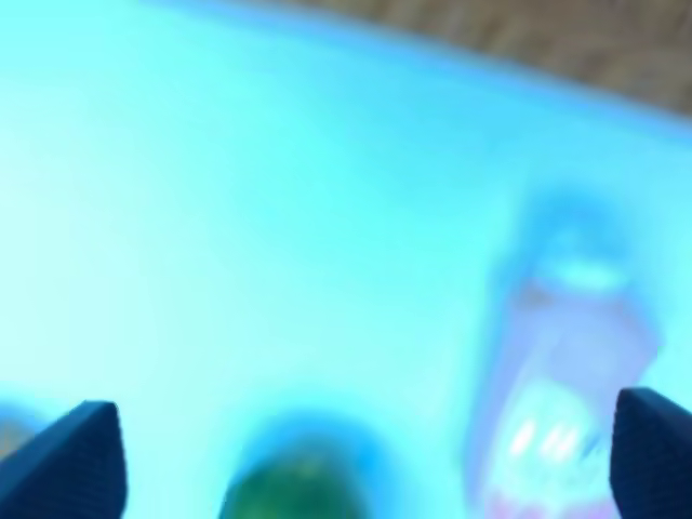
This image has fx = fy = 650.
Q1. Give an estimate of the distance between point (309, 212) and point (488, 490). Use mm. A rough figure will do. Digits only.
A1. 129

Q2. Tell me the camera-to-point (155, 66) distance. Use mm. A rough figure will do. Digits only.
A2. 222

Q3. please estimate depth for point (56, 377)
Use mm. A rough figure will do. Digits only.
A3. 246

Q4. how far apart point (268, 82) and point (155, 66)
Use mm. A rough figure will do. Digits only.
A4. 38

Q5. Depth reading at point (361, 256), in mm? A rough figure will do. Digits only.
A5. 236

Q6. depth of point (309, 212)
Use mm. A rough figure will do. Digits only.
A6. 232

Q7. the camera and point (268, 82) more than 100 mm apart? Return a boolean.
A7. True

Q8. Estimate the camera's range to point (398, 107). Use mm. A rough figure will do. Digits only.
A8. 224

